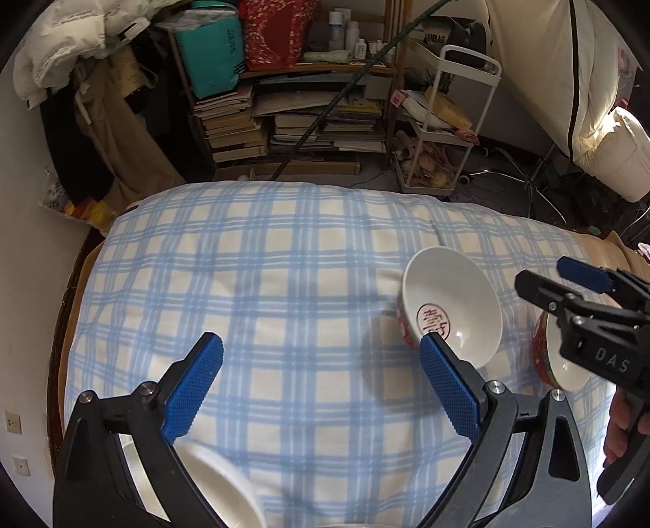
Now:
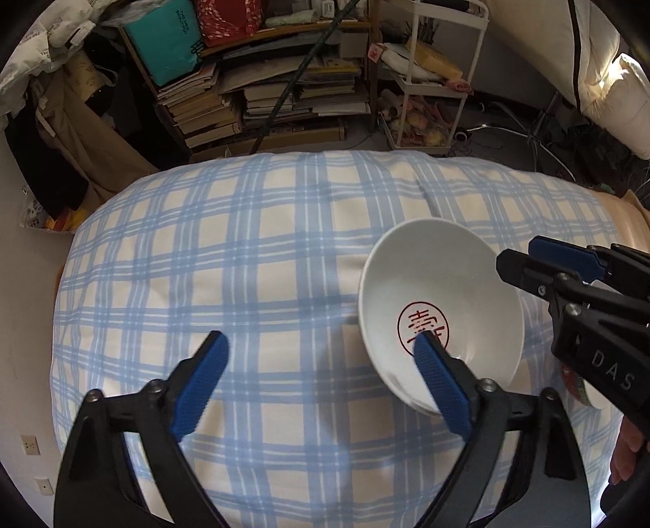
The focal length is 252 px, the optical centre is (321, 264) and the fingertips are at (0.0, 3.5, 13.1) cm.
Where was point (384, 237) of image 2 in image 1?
[413, 258]
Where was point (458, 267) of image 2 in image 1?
[458, 281]
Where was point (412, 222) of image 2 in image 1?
[430, 249]
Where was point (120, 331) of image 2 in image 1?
[178, 313]
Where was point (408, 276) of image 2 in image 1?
[426, 285]
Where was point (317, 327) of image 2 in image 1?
[360, 316]
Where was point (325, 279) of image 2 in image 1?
[368, 283]
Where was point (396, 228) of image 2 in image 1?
[419, 252]
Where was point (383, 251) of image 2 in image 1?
[412, 268]
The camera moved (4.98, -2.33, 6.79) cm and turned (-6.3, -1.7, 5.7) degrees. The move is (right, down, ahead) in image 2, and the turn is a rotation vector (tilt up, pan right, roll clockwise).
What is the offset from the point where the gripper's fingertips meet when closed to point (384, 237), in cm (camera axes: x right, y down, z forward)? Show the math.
In image 1: (413, 258)
Lens distortion: too large to triangulate
Depth: about 12.8 cm
Right of the camera = (x - centre x) * depth / focal length = (384 - 321) * 12.8 / 252 = 3.2 cm
Down from the camera = (y - centre y) * depth / focal length = (237 - 264) * 12.8 / 252 = -1.4 cm
From the fingertips = (right, down, depth) - fingertips = (3.2, -1.4, 12.8) - (0.0, 3.5, 13.1) = (3.2, -4.9, -0.3) cm
Between the fingers? no
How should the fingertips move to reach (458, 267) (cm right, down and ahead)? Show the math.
In image 1: (458, 281)
Lens distortion: large, but it mostly cancels out here
Without the rotation = (458, 281) rotated by (6.3, 1.7, -5.7) degrees = (468, 239)
Shift in y = 239 - 267 = -28 px
Pixels from centre = 239 - 264 = -25 px
Depth = (focal length * move down - pixels from centre * move ahead) / shift = (252 * (-2.33) - (-25) * 6.79) / (-28) = (-587.16 - (-169.75)) / (-28) = -417.41 / (-28) = 14.9 cm
Right of the camera: about 9.0 cm
Down from the camera: about 0.2 cm
From the fingertips = (right, down, depth) - fingertips = (9.0, 0.2, 14.9) - (0.0, 3.5, 13.1) = (9.0, -3.3, 1.8) cm
Between the fingers? no
